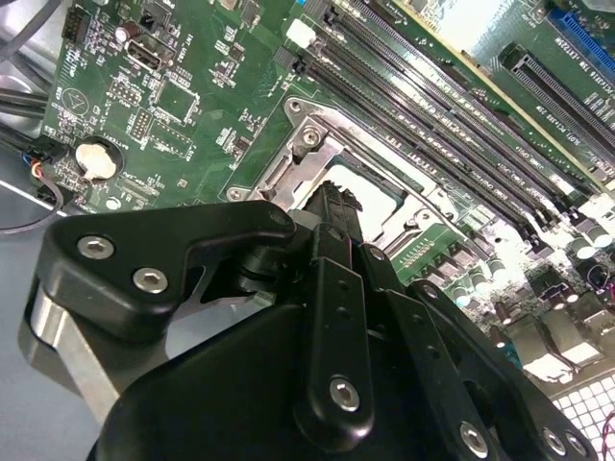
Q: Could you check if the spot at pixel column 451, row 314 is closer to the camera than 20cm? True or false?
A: true
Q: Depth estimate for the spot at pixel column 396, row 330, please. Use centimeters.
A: around 8.8cm
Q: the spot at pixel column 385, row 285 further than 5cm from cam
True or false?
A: true
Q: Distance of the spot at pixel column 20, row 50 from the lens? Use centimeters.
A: around 17.9cm
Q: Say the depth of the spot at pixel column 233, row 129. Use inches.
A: around 6.9in
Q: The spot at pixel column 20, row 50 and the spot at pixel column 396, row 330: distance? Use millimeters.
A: around 210mm
